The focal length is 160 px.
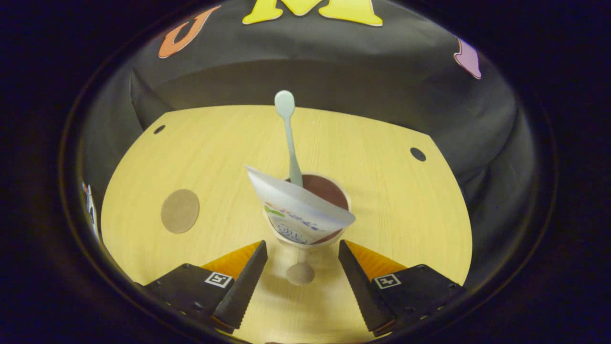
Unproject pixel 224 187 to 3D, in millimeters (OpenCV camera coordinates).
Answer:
(-134, 21, 223)

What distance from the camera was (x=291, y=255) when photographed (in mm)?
173

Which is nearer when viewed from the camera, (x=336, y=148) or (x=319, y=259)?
(x=319, y=259)

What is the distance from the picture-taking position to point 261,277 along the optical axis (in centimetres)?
14.9

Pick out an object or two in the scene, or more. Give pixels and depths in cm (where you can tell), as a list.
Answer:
- cup (310,238)
- matt coaster (180,210): 18.3 cm
- matt wood-grain desktop (382,157): 30.1 cm

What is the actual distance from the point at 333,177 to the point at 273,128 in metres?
0.189

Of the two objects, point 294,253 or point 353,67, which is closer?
point 294,253

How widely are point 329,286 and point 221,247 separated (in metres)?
0.157

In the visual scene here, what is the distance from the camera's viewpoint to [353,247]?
0.123 m

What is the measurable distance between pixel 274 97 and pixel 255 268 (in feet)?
1.516

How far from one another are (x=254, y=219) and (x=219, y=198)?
7.1 centimetres

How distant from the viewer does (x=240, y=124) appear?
33.0 cm

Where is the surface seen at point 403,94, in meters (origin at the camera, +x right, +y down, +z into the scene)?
(0.268, -0.257, 0.304)

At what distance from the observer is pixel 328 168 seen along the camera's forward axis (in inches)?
10.69

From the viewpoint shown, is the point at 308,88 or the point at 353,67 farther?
the point at 308,88

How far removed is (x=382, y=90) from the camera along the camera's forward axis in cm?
31.5

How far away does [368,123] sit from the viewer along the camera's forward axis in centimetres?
38.6

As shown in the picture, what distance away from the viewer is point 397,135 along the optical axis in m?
0.365
